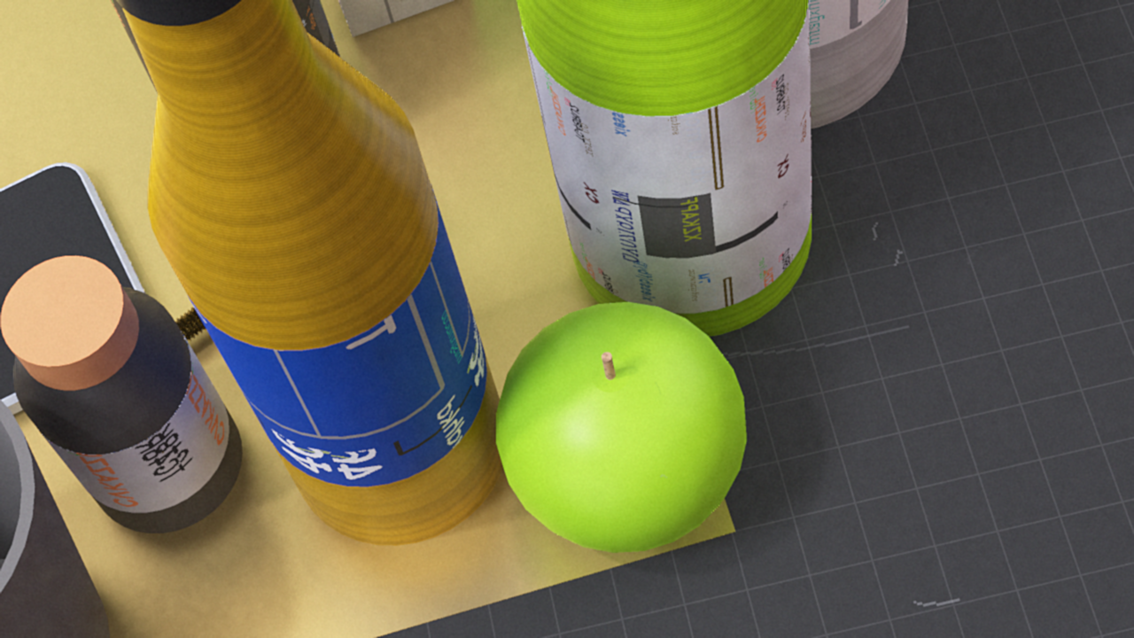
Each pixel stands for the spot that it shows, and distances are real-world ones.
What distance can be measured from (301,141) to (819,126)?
0.753 feet

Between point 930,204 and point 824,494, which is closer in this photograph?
point 824,494

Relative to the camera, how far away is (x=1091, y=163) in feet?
1.907

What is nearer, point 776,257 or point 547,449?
point 547,449

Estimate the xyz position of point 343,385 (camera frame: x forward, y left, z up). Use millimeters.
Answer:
(465, 51, -15)

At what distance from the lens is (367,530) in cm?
54.1

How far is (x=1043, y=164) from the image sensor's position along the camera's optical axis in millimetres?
583

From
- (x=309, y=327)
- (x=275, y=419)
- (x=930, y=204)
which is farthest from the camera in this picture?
(x=930, y=204)

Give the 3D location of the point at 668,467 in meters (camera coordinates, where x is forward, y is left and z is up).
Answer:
(0.497, -0.025, -0.036)

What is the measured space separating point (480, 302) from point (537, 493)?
0.090 meters

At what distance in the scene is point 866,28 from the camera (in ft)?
1.857

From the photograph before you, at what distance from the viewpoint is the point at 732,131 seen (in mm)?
483

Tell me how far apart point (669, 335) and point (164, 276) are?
0.168m

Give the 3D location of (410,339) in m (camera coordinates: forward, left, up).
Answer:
(0.464, 0.035, -0.005)

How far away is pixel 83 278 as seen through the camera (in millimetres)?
495

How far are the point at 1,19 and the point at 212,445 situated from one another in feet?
0.614

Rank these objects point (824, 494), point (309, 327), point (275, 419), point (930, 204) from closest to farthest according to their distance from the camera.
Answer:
point (309, 327) < point (275, 419) < point (824, 494) < point (930, 204)

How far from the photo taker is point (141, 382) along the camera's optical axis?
502 millimetres

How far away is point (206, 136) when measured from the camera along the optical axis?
0.400 m

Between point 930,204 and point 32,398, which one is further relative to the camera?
point 930,204

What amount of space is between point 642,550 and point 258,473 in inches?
4.48

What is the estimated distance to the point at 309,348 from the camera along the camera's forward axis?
1.470ft

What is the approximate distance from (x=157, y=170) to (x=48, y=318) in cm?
8.4
